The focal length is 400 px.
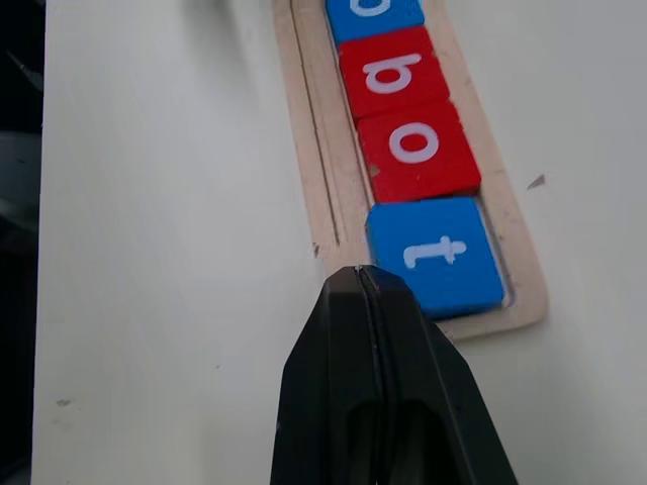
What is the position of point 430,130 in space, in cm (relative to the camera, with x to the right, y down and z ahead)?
(3.1, -3.1, 11.1)

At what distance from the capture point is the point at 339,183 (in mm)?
115

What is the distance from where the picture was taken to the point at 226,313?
114 millimetres

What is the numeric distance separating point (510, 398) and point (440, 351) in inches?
1.79

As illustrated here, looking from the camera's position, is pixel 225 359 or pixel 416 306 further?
pixel 225 359

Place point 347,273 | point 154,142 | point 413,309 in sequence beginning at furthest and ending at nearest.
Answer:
point 154,142 > point 347,273 > point 413,309

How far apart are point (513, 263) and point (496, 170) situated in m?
0.027

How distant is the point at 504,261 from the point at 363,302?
0.172 ft

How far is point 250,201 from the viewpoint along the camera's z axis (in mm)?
122

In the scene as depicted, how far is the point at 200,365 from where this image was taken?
0.111m

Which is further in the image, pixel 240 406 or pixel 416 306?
pixel 240 406

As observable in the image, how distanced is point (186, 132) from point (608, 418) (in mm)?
145

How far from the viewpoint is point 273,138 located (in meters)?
0.127

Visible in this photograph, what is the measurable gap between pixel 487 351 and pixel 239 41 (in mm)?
127

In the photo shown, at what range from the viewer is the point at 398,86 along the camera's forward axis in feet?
0.378

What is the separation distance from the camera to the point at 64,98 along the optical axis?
0.141 metres

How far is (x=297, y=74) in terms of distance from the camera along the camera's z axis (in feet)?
0.411

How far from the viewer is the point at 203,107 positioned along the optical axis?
0.133 meters

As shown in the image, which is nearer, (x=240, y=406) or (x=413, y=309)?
(x=413, y=309)

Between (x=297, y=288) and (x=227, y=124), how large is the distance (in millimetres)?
59

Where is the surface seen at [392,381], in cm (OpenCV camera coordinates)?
(1.1, 2.1, 6.0)

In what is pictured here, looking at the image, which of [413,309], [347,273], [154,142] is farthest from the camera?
[154,142]

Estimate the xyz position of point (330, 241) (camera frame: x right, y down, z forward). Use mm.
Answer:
(3, 0, 112)
